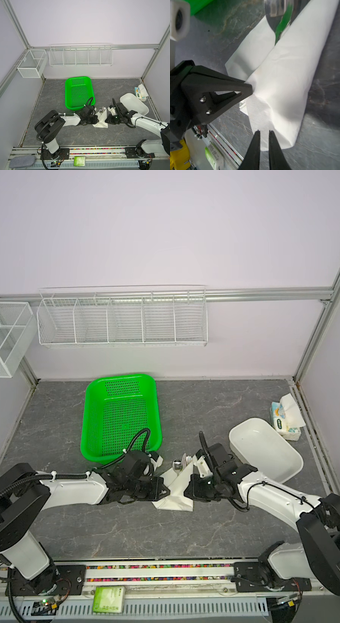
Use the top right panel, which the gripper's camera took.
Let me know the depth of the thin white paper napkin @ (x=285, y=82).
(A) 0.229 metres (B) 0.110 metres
B
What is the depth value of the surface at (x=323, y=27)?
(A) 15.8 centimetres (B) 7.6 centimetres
B
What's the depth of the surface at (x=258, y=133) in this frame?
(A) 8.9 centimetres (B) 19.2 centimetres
A
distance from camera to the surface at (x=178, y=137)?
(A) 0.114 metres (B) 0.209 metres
A
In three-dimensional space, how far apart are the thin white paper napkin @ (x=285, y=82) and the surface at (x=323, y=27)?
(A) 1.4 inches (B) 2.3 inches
B
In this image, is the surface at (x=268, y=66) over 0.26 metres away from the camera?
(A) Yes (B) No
B
